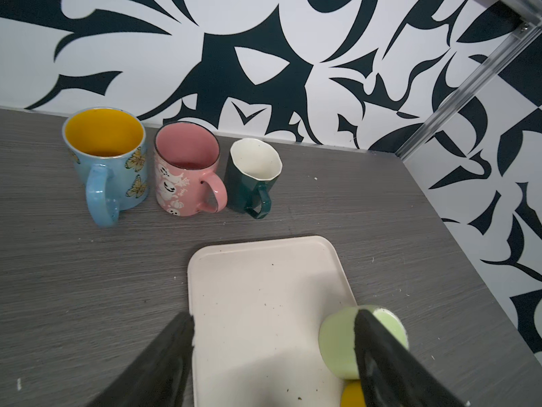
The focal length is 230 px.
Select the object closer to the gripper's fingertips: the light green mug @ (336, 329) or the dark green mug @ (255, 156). the light green mug
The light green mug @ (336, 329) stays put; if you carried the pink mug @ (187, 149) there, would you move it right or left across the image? right
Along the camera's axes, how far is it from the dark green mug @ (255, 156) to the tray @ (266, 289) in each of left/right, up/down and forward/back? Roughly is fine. right 2 centimeters; down 20 centimeters; back 3 centimeters
